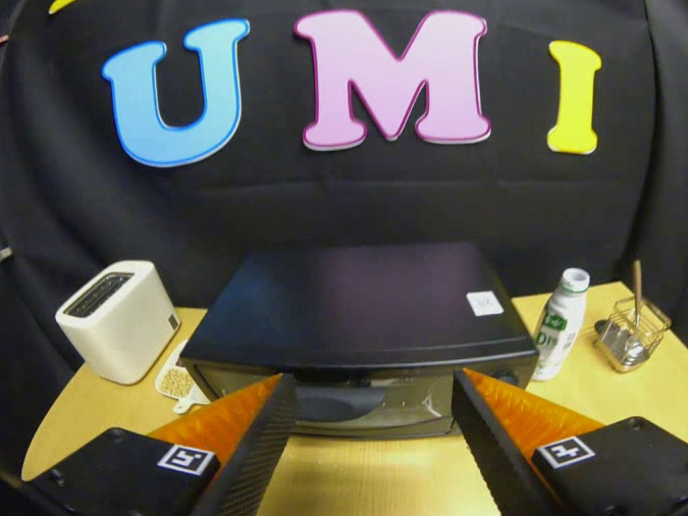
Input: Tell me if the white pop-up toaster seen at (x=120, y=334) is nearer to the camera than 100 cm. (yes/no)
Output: Yes
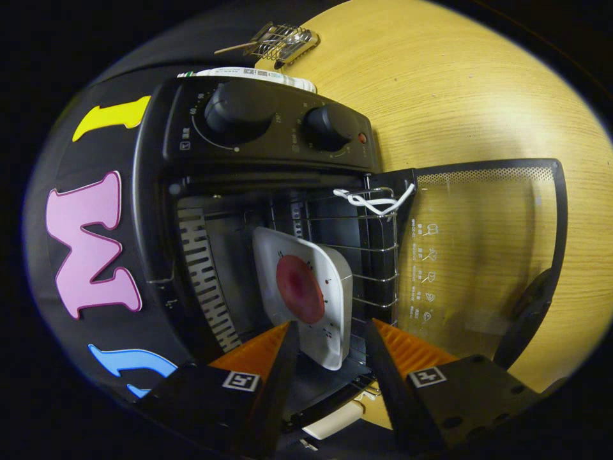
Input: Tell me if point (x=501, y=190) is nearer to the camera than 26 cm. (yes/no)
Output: Yes
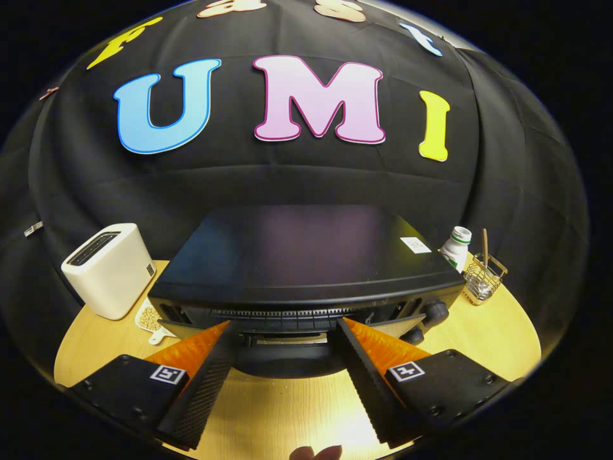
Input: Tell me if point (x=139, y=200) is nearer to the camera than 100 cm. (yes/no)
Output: Yes
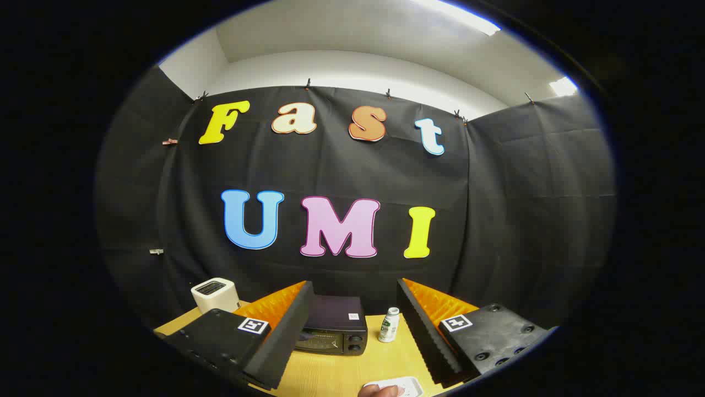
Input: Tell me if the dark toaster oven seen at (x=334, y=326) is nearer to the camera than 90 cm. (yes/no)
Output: Yes
